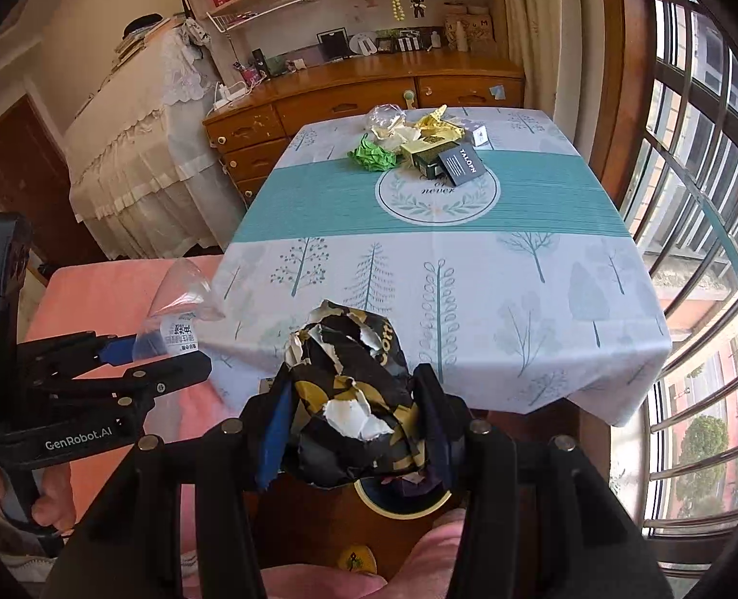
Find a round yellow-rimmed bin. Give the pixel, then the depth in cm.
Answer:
(404, 505), 62.1 cm

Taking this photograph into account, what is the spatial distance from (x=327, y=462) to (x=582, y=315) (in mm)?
326

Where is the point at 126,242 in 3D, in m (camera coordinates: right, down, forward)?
(-1.614, -0.367, 1.472)

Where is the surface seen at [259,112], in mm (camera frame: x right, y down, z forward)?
(-388, -669, 858)

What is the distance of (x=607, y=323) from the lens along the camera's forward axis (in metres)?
0.264

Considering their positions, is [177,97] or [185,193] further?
[185,193]

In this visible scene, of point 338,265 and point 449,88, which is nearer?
point 338,265

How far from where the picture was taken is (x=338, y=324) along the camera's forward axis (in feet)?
0.351

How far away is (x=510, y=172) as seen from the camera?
43.5cm

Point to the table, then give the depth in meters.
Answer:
[462,295], 0.324 meters

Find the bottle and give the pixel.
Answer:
(180,315)

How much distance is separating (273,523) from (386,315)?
32.15 inches

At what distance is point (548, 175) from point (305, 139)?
552 millimetres

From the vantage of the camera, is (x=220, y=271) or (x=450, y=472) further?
(x=220, y=271)

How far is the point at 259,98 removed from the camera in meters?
0.844

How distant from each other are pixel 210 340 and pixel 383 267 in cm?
24.5

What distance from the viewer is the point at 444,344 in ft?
0.973

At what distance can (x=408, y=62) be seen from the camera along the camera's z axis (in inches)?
29.96

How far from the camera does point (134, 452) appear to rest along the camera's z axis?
0.168 ft

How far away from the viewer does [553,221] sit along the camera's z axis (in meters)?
0.360
